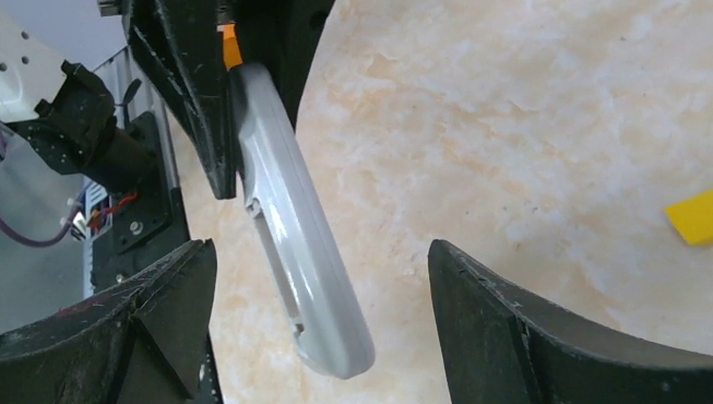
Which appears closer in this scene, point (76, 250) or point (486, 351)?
point (486, 351)

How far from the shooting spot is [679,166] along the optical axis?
301mm

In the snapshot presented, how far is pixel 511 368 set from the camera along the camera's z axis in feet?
0.28

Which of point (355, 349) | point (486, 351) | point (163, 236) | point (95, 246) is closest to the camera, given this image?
point (486, 351)

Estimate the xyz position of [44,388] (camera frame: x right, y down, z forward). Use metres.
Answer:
(-0.040, 0.024, 0.059)

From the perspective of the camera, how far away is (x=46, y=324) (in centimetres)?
8.1

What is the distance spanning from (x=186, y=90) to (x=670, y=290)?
0.898 ft

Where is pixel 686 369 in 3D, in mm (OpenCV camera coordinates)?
(30, 15, 45)

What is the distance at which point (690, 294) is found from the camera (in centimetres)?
26.6

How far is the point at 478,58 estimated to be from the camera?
410 millimetres

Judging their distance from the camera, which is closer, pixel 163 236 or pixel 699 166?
pixel 699 166

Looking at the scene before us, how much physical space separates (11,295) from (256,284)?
341 mm

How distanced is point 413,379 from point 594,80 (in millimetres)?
251

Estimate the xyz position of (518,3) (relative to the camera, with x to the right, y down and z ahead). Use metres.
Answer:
(0.144, -0.177, 0.422)

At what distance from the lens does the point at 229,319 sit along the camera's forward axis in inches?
15.15

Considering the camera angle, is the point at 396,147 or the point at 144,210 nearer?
the point at 396,147

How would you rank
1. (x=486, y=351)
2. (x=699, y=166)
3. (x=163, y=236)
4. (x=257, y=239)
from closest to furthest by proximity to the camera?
(x=486, y=351), (x=699, y=166), (x=257, y=239), (x=163, y=236)

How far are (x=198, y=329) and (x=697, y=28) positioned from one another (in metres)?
0.39

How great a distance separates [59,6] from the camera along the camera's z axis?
2.107ft

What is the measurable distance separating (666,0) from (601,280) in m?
0.23

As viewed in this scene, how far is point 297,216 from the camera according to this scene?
174 mm

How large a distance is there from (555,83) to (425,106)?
0.10m

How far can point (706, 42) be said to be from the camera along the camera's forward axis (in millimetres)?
332
